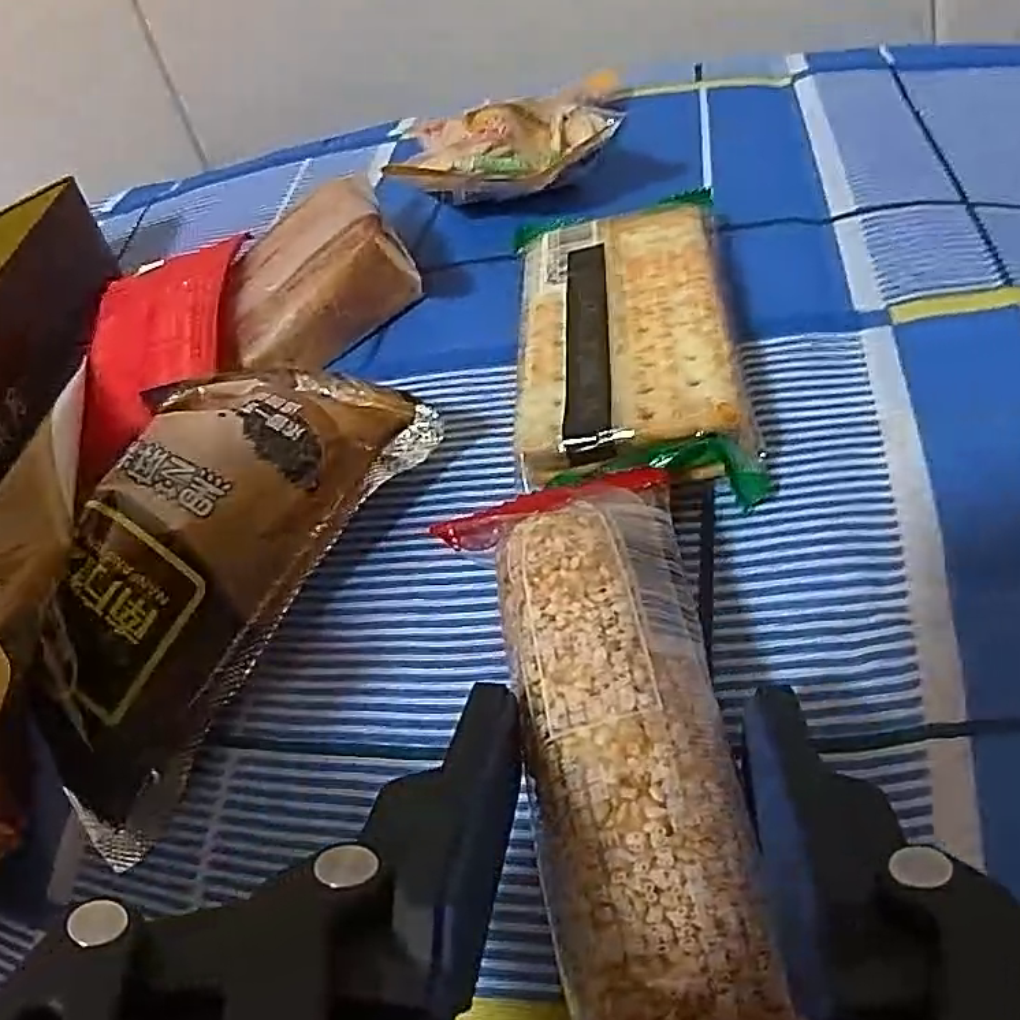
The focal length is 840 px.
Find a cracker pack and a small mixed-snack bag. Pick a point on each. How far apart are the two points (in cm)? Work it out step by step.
Cracker pack: at (629, 346), depth ≈ 17.8 cm
Small mixed-snack bag: at (510, 142), depth ≈ 24.9 cm
Gap in the image plane ≈ 8.7 cm
Depth gap = 24.9 - 17.8 = 7.1 cm
Straight-line distance = sqrt(gap in the image plane^2 + depth gap^2) = sqrt(8.7^2 + 7.1^2) = 11.2 cm
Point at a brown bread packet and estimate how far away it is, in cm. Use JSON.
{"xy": [196, 565], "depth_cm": 15.2}
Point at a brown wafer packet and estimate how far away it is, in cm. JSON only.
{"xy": [321, 280], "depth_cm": 22.2}
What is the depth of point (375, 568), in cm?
17.4
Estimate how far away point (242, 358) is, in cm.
21.8
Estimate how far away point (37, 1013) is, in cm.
4.9
